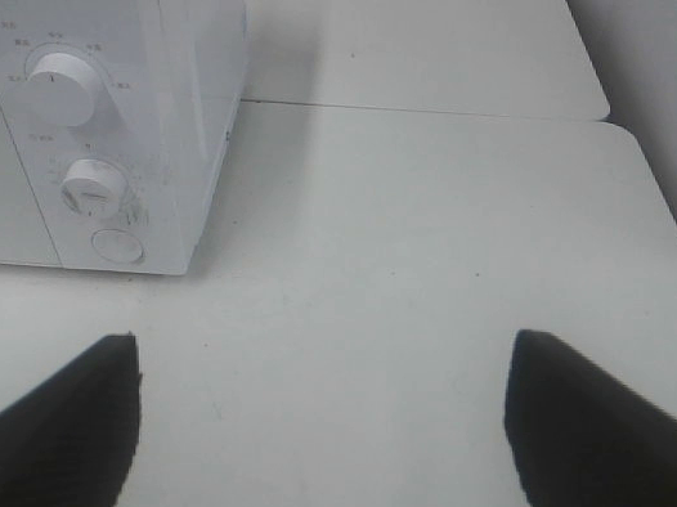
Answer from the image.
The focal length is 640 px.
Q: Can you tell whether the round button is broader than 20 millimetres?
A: Yes.
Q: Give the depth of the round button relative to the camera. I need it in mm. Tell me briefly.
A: Seen from the camera, the round button lies at a depth of 456 millimetres.
